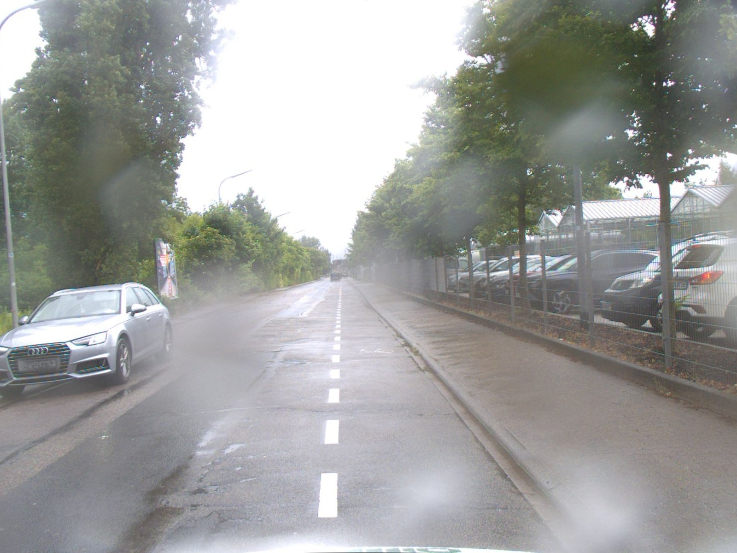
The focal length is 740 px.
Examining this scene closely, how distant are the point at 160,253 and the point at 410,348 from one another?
940 inches

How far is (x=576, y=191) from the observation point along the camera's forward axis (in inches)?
627

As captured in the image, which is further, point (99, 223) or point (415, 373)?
point (99, 223)

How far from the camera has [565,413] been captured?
7.24 m

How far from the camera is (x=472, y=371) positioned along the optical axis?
10457 mm

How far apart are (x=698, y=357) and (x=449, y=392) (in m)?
3.02

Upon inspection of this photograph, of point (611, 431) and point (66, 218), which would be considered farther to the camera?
point (66, 218)

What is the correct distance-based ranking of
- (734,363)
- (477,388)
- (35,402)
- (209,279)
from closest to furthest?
(734,363) < (477,388) < (35,402) < (209,279)

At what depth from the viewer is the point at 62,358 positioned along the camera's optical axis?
35.2ft

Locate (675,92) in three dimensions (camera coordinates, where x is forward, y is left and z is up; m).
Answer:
(9.67, -3.98, 2.27)

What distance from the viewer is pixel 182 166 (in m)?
36.3

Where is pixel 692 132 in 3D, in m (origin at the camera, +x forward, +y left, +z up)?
(8.97, -3.90, 1.66)

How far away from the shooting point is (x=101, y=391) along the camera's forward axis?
10.6 m

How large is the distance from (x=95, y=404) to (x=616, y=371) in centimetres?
717

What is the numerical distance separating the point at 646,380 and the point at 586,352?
2.21 m

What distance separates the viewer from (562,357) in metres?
11.0

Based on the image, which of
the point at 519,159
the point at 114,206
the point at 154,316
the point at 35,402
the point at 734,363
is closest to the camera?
the point at 734,363

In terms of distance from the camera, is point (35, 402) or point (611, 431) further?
point (35, 402)

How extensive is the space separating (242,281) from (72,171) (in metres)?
28.6

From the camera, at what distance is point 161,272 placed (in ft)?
114

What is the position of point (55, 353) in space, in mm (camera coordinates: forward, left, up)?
(10745, 4525, -1061)

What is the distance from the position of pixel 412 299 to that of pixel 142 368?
2379cm

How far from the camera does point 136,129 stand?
1322 inches
